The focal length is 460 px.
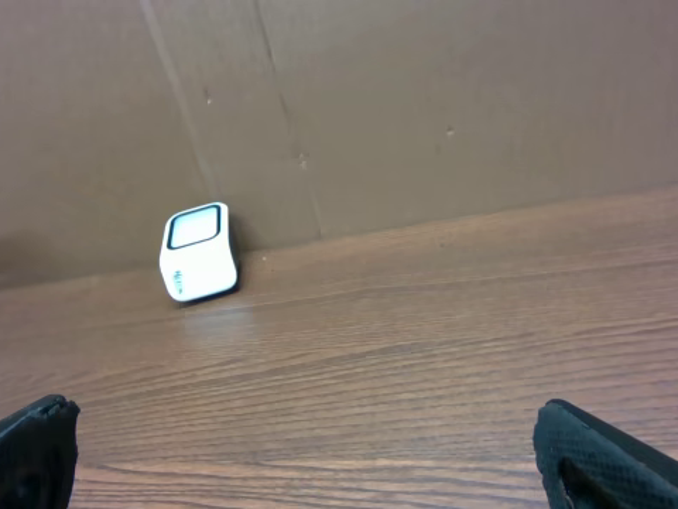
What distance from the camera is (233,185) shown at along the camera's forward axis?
64.5 cm

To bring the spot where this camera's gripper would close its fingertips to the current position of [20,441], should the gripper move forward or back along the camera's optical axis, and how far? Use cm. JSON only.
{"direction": "back", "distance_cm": 2.4}

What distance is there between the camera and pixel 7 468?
0.224ft

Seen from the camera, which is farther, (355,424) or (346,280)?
(346,280)

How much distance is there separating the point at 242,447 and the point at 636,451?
1.034 feet

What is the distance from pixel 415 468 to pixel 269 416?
12.7 centimetres

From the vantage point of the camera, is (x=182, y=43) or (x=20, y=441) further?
(x=182, y=43)

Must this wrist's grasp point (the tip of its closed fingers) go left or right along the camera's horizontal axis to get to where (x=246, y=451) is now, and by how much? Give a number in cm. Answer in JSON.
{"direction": "left", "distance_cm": 6.4}

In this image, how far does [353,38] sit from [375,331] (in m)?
0.339

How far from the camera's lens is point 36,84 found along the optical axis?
0.622 metres

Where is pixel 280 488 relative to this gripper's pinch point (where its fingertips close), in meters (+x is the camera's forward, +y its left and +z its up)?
(0.206, 0.034, -0.120)

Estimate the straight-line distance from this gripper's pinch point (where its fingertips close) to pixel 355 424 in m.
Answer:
0.257

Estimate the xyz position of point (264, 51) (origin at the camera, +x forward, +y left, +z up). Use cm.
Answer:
(55.2, 9.1, 24.7)

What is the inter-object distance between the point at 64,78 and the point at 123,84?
0.301 ft

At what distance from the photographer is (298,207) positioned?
64.5 cm

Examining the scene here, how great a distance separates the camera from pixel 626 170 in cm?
56.0

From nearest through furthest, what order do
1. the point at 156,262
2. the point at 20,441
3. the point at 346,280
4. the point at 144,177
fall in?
1. the point at 20,441
2. the point at 346,280
3. the point at 144,177
4. the point at 156,262

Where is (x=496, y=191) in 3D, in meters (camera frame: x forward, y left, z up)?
(0.595, -0.201, 0.080)

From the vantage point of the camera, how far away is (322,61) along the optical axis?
0.550 metres

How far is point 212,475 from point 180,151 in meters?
0.453

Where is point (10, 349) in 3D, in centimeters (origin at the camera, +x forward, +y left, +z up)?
(57.8, 43.2, -12.6)

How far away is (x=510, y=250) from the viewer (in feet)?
1.665

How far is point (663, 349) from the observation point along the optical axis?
0.334m

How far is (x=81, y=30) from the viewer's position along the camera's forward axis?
57.4 cm

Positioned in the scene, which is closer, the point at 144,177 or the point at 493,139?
the point at 493,139

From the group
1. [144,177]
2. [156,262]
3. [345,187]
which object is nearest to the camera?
[345,187]

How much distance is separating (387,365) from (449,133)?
317 millimetres
